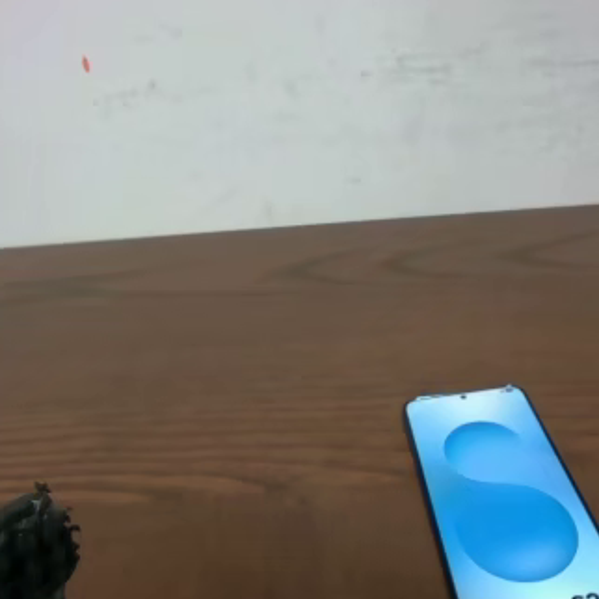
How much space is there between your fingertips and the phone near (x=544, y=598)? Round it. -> 20 cm.
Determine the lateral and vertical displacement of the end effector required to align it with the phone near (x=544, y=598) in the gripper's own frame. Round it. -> 8 cm to the right / 14 cm down.
